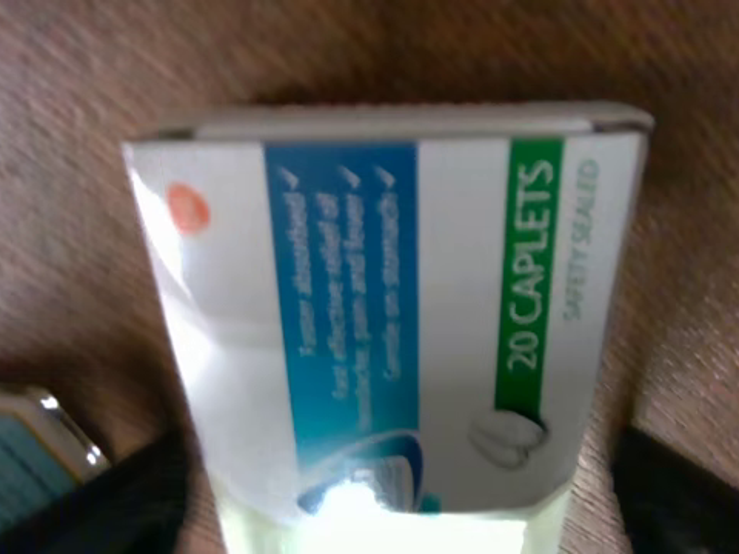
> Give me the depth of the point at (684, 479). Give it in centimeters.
6.9 cm
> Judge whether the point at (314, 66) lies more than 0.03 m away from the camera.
yes
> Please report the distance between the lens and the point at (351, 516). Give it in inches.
2.5 in
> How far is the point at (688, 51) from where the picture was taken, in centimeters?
6.4 cm
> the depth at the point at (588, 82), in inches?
2.6 in
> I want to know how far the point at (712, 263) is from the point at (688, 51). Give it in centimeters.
3.3 cm
